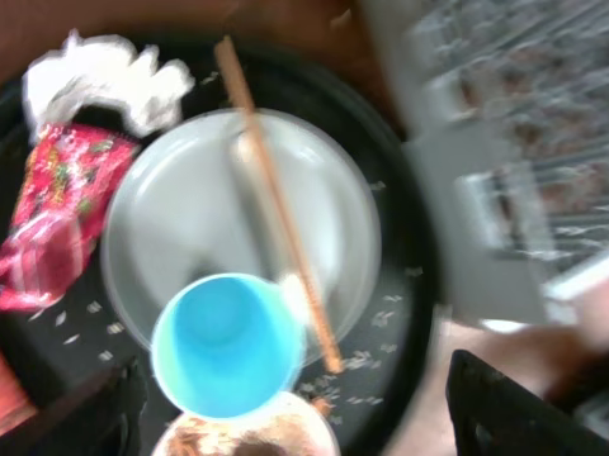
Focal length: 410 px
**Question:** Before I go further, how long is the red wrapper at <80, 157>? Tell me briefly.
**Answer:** Estimated 0.120 m.

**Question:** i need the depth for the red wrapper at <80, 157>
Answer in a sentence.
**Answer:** The red wrapper at <80, 157> sits about 0.253 m away.

